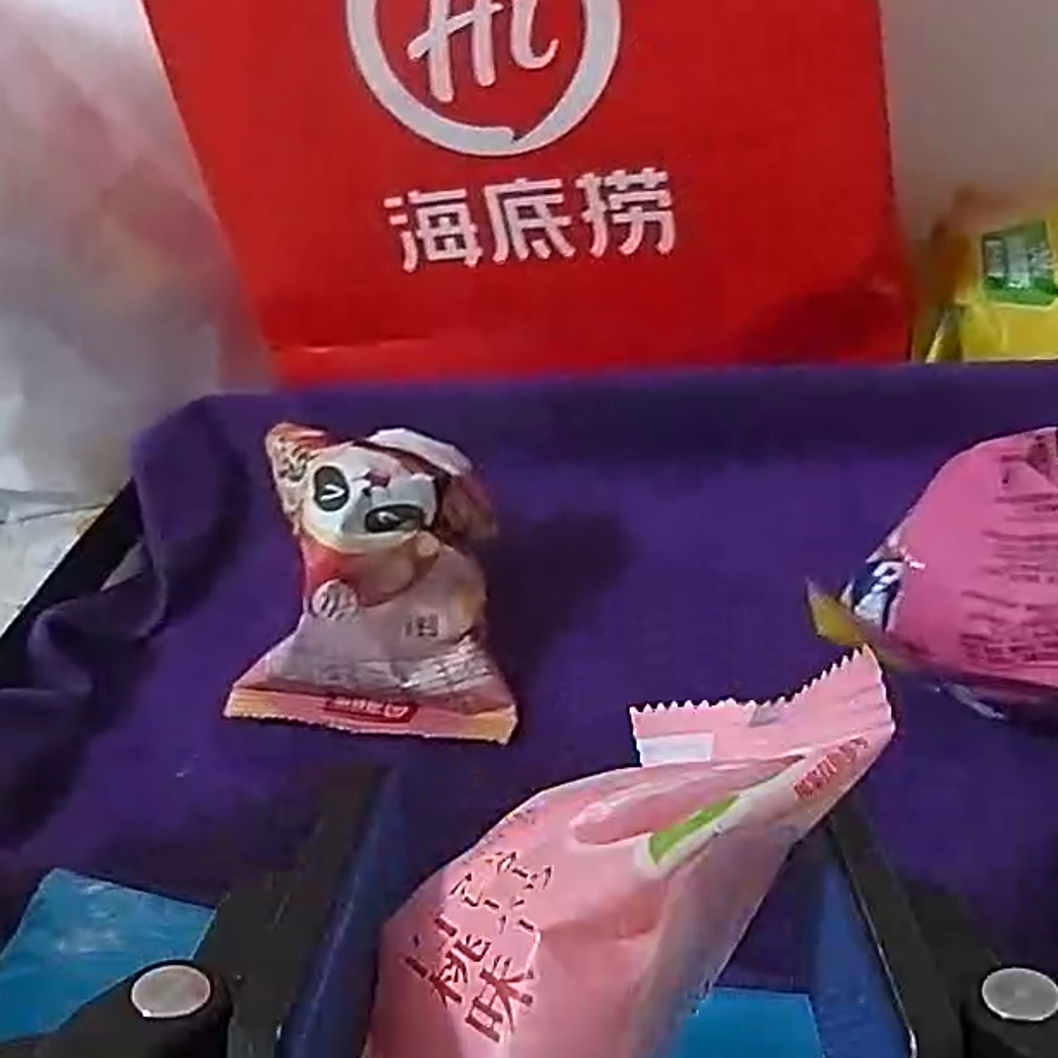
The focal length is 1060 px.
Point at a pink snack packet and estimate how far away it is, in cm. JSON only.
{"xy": [594, 988], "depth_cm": 8.3}
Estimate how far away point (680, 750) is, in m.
0.111
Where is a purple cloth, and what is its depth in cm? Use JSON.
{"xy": [749, 541], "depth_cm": 30.8}
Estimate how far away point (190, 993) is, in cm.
7.3
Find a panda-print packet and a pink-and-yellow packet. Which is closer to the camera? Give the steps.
Panda-print packet: pixel (379, 584), depth ≈ 26.0 cm
Pink-and-yellow packet: pixel (1033, 584), depth ≈ 20.0 cm
Depths: 20.0 < 26.0
Closer to the camera: pink-and-yellow packet
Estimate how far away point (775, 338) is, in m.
0.318
